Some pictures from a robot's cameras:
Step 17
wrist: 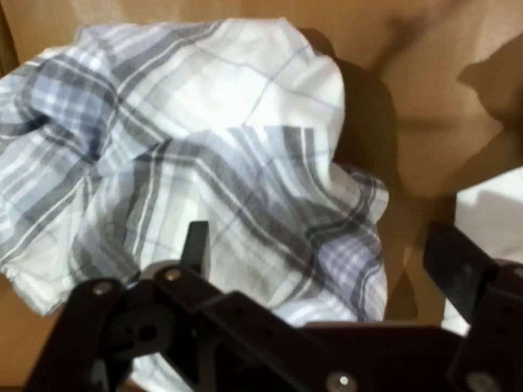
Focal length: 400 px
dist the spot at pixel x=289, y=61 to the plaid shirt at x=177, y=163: 7.6cm.
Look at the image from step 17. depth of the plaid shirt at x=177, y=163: 19.1cm.
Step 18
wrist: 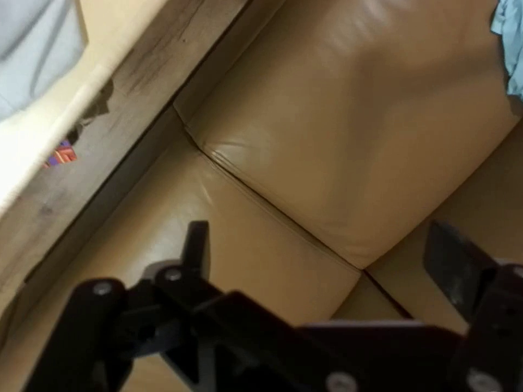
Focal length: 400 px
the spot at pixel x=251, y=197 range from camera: 67.5cm.
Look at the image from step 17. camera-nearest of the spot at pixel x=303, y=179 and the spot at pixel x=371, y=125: The spot at pixel x=303, y=179.
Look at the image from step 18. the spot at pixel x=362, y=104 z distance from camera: 65.3cm.
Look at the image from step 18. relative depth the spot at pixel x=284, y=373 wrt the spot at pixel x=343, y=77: -55.3cm.
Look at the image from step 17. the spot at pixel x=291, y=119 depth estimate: 18.9cm.
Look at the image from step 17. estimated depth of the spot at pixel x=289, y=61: 20.0cm.
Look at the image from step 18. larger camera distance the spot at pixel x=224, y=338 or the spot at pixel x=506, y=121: The spot at pixel x=506, y=121.
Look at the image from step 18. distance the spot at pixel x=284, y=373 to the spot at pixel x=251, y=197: 60.5cm.
